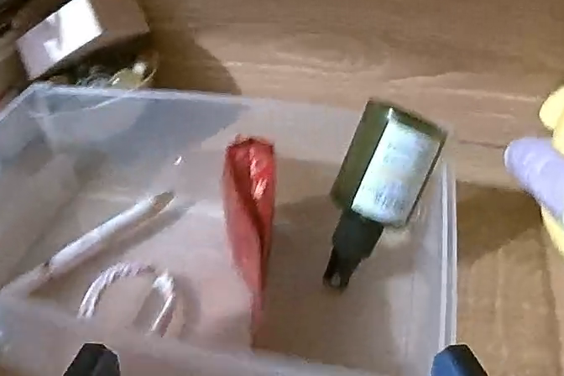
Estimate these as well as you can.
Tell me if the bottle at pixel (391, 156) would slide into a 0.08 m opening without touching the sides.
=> yes
